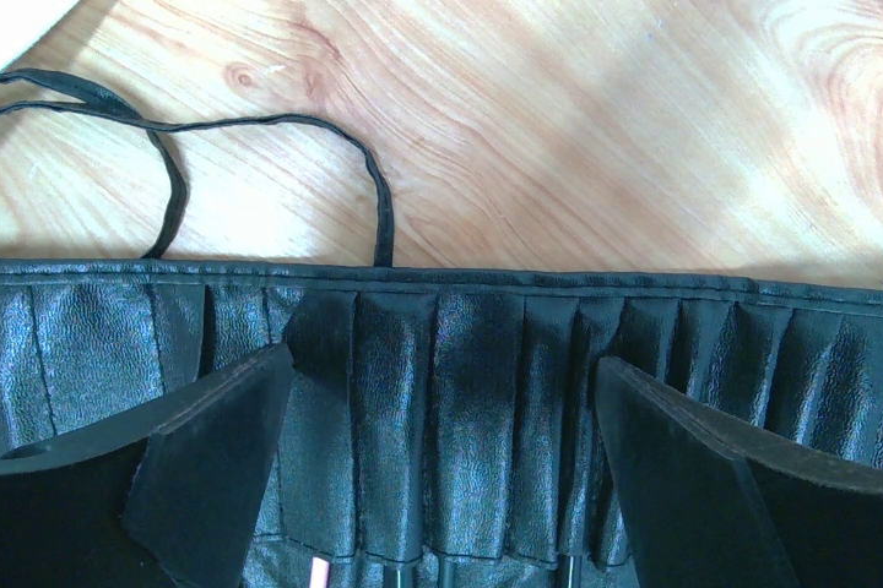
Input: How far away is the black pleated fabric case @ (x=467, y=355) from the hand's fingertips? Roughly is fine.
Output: 1cm
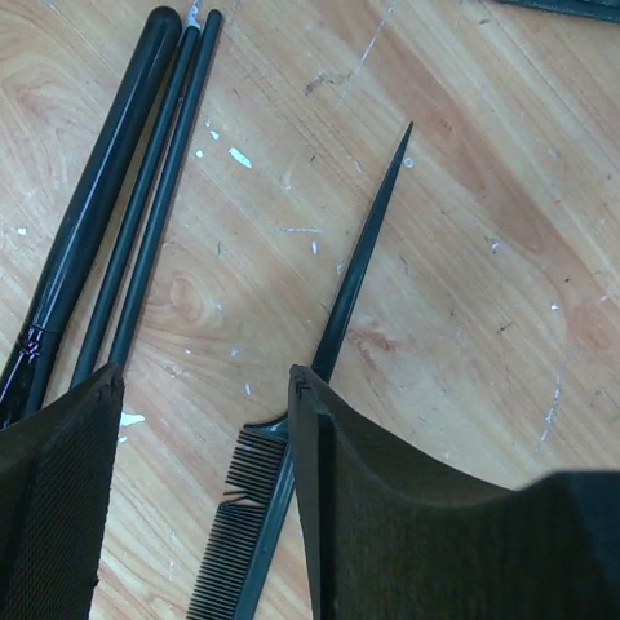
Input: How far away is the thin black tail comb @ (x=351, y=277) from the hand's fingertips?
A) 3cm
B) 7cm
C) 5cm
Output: B
